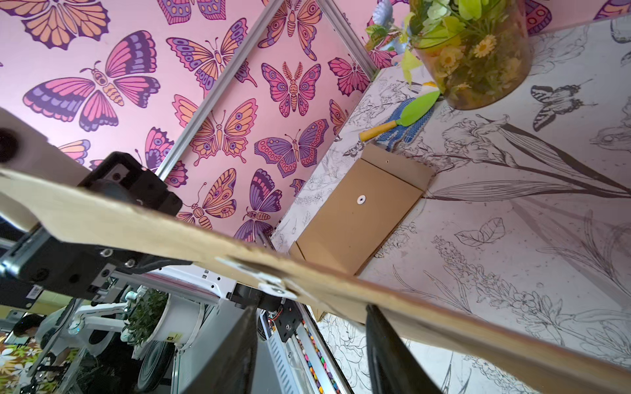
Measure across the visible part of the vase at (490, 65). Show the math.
Physical size ≈ 14.9 cm
Edge pixels: (466, 21), (507, 94)
Apparent size = √((507 - 466)² + (94 - 21)²) = 84 px
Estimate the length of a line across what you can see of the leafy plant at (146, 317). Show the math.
Physical size ≈ 10.0 cm
Edge pixels: (133, 310), (157, 323)
Apparent size = √((157 - 133)² + (323 - 310)²) = 27 px
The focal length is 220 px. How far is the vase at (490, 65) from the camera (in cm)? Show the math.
Distance = focal length × physical size / apparent size = 220 × 14.9 / 84 = 39.0 cm
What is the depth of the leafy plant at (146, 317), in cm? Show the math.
Distance = focal length × physical size / apparent size = 220 × 10.0 / 27 = 81.5 cm
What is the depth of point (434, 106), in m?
0.532
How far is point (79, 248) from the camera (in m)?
0.153
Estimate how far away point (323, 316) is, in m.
0.482
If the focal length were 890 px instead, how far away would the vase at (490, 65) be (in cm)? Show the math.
Distance = focal length × physical size / apparent size = 890 × 14.9 / 84 = 157.9 cm
